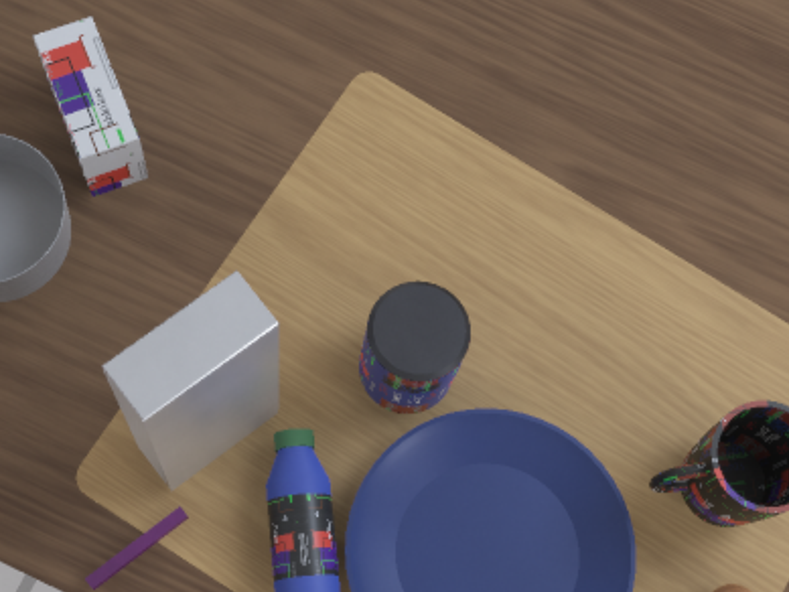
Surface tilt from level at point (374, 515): 29°
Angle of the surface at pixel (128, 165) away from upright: 0°
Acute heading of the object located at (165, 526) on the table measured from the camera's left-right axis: 39°
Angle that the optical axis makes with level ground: 72°
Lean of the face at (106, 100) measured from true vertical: 90°
